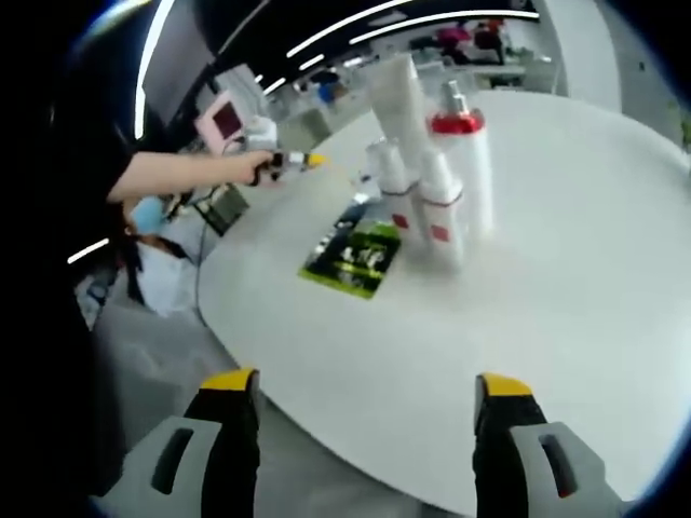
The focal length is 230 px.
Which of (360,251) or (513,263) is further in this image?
(360,251)

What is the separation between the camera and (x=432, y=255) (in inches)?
8.25

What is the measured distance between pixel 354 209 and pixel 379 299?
6.51 inches

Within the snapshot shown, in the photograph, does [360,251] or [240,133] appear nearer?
[360,251]

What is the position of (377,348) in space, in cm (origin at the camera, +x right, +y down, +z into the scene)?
(1.5, 6.6, 18.8)

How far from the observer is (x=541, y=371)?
11.6 cm

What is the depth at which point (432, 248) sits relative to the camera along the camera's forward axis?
0.645 feet

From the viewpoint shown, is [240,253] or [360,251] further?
[240,253]

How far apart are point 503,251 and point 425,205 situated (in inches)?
4.03

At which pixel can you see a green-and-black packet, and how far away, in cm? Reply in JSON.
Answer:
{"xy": [354, 255], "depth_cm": 26.8}

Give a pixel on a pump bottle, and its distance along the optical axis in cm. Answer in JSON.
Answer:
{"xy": [468, 162], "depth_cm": 14.4}

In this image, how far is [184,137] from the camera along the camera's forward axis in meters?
2.62

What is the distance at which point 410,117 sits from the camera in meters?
0.15

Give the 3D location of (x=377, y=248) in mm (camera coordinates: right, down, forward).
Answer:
(19, -25, 259)

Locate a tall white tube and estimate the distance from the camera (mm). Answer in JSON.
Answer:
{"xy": [402, 99], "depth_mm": 140}

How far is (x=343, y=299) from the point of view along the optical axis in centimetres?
23.7

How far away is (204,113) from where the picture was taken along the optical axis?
21.62 inches

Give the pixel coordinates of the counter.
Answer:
[561, 281]

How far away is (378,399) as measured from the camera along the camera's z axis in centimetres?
15.9

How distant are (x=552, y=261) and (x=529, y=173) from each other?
16.8 centimetres
